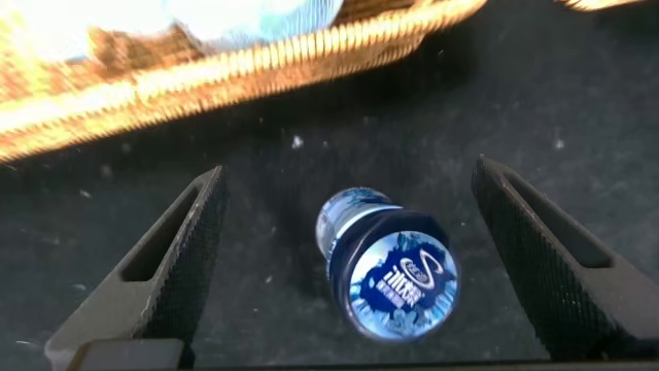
Which is farther from the spot the photo was taken from, the small blue-capped bottle at column 386, row 273 or the surface at column 476, row 91? Answer in a sentence.

The surface at column 476, row 91 is the more distant one.

Distance between the small blue-capped bottle at column 386, row 273 and the surface at column 323, row 175 please
Round it. Tell me briefly.

Somewhere around 9 cm.

what depth is the surface at column 323, row 175 at
Round it. Tell me briefly.

Around 19 cm.

Depth of the surface at column 175, row 45 from the viewer? Round it. Tell me briefly.

Depth: 17 cm.

